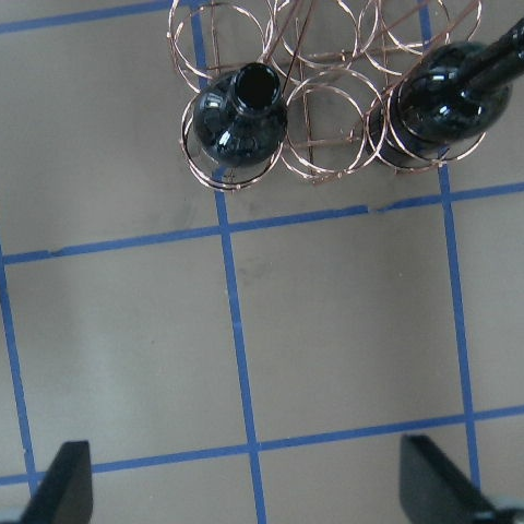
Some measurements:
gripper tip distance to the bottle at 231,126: 0.242m
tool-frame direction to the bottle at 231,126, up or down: up
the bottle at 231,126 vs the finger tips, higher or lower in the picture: higher
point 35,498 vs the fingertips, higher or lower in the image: lower
